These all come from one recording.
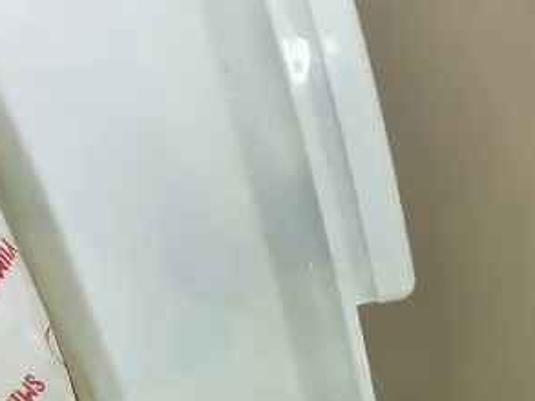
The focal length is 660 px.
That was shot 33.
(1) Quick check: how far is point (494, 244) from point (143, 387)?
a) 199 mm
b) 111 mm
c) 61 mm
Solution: b
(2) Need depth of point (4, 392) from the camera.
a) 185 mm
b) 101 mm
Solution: a
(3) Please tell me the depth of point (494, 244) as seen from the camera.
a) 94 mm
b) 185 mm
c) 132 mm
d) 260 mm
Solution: b
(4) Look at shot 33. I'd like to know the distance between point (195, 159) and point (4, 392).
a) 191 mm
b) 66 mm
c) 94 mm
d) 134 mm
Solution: c
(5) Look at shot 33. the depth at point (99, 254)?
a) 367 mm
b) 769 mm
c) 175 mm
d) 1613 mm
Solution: c
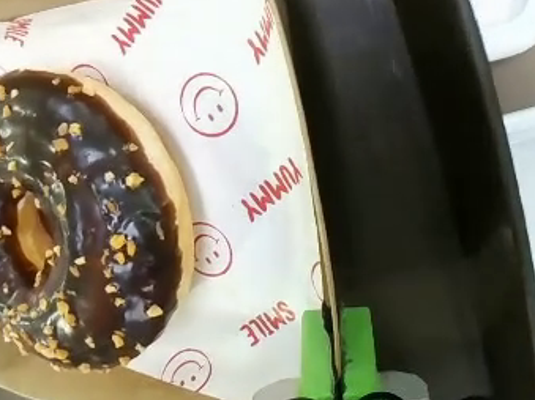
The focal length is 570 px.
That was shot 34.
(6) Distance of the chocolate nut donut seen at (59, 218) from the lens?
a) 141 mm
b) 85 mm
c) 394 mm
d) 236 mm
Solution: a
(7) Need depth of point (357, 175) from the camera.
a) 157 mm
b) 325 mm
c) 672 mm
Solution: a
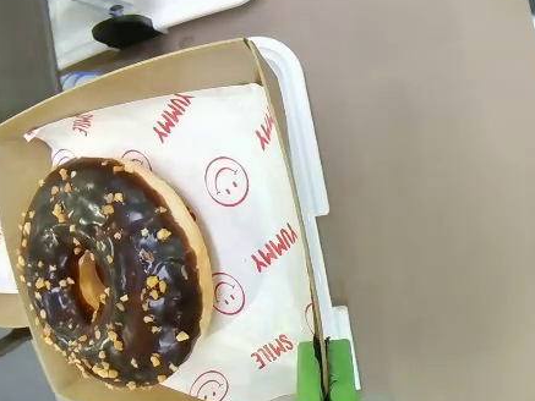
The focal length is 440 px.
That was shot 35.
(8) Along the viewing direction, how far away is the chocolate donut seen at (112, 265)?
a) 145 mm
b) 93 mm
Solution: a
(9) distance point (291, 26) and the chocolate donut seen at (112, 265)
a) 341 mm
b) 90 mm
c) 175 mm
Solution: a
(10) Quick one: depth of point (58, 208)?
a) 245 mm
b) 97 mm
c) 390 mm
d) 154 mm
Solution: d
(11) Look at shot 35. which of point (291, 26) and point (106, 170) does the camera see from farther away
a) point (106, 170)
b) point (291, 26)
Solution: b
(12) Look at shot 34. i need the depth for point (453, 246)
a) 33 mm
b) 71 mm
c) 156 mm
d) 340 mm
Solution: c
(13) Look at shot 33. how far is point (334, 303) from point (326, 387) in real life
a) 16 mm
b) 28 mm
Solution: b
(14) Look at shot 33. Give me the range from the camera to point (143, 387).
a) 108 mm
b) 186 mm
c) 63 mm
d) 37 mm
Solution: b
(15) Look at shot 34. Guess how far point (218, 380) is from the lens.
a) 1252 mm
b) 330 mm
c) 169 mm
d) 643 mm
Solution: c
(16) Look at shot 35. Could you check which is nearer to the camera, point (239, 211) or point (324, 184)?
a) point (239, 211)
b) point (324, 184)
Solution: a
